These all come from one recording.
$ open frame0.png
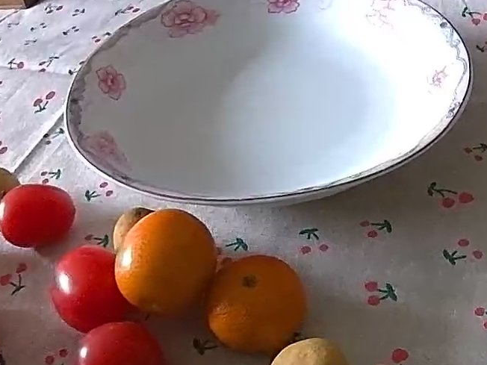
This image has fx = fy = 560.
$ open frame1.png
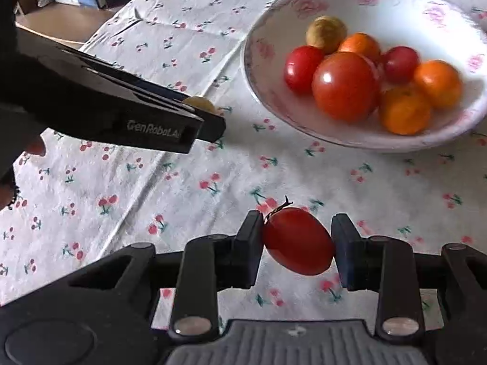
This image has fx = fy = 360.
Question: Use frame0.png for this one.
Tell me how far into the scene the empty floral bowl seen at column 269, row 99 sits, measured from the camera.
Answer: 261 millimetres

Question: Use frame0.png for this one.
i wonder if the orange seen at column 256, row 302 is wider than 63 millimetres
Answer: no

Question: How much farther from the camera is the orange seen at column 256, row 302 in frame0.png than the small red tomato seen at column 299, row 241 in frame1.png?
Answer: 42 millimetres

